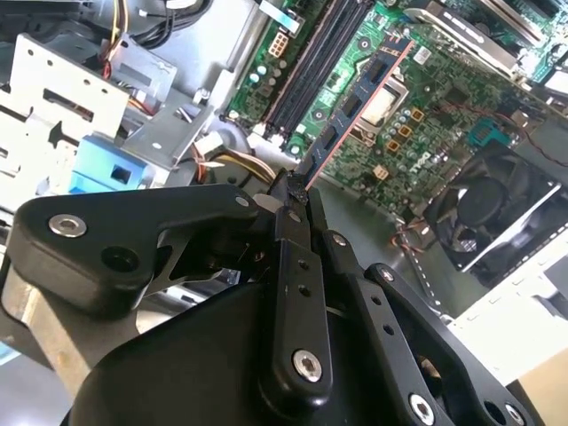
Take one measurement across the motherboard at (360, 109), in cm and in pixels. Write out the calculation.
Physical size: about 28.3 cm
Endpoints: (228, 109), (554, 109)
Size in pixels = 554 - 228 = 326 px
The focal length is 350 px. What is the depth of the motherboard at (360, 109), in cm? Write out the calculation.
Distance = focal length * physical size / size in pixels = 350 * 28.3 / 326 = 30.4 cm
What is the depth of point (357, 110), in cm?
15.5
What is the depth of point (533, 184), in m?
0.250
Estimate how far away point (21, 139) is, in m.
0.215
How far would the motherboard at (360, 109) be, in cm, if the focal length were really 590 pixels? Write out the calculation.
Distance = focal length * physical size / size in pixels = 590 * 28.3 / 326 = 51.2 cm
